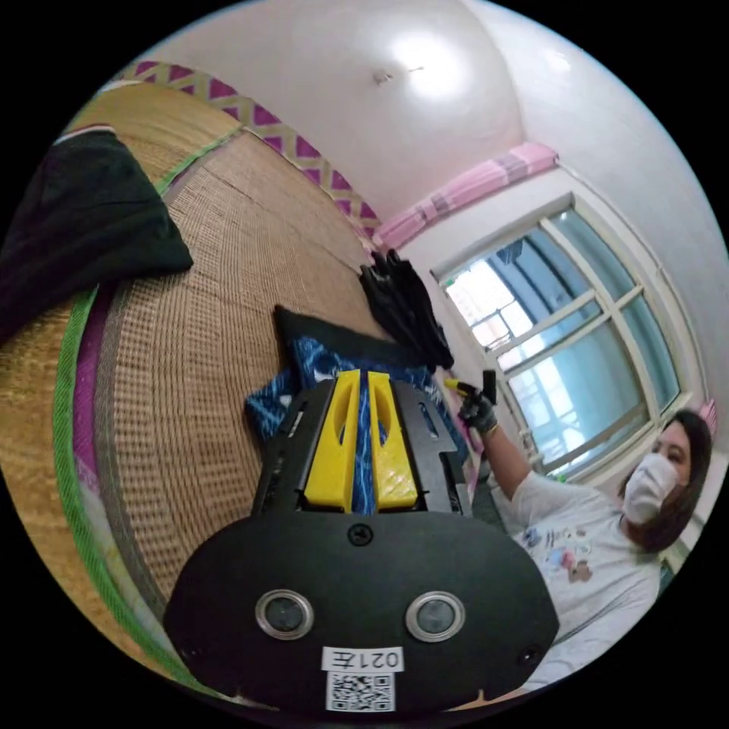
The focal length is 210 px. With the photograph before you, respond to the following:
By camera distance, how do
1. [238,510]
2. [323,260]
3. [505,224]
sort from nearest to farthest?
[238,510] → [323,260] → [505,224]

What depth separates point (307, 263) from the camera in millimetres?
488

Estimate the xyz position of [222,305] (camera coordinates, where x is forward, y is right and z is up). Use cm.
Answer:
(22.5, -18.1, 8.4)

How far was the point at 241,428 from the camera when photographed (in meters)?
0.186

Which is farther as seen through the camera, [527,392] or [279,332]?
[527,392]

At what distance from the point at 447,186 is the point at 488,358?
1.833m

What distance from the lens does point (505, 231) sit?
159.6 cm

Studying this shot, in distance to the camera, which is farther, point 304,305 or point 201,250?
point 304,305

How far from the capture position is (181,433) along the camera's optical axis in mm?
132

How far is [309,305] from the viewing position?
1.331 feet

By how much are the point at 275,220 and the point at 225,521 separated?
2.078 feet

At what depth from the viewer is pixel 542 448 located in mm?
1451

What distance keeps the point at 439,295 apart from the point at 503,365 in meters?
0.871

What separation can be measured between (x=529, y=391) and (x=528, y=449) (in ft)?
1.665

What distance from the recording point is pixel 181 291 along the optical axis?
0.177 meters

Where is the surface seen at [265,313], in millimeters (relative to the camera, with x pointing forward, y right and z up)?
(289, -151, 88)

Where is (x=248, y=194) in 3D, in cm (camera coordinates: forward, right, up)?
(39.4, -31.3, 46.9)

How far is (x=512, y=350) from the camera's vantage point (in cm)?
166.9

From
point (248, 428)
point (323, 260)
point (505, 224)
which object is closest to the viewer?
point (248, 428)

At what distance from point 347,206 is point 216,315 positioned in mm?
2283

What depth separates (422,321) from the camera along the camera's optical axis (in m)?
0.745

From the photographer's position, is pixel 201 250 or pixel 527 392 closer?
pixel 201 250

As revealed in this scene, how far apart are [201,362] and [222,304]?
93mm
